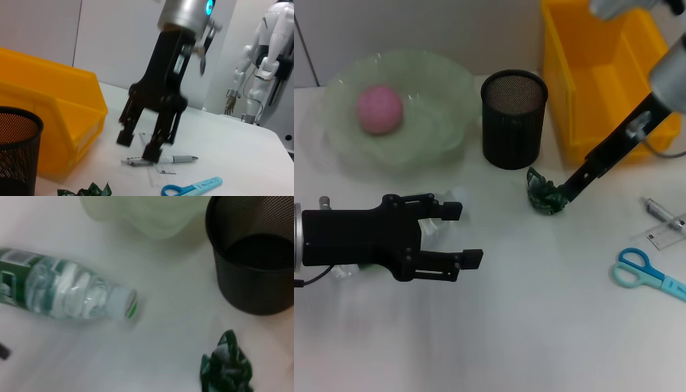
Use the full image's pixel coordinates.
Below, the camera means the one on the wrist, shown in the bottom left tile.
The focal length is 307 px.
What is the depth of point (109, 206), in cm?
31.4
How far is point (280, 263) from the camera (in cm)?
28.8
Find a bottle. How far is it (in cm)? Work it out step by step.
Location: (60, 290)
Edges: (51, 317), (64, 259)
Size in pixels = √((64 − 51)² + (317 − 259)²) = 59 px
Actual size ≈ 5.6 cm
Distance = focal length × actual size / size in pixels = 307 × 5.6 / 59 = 29.1 cm
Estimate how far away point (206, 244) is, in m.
0.318
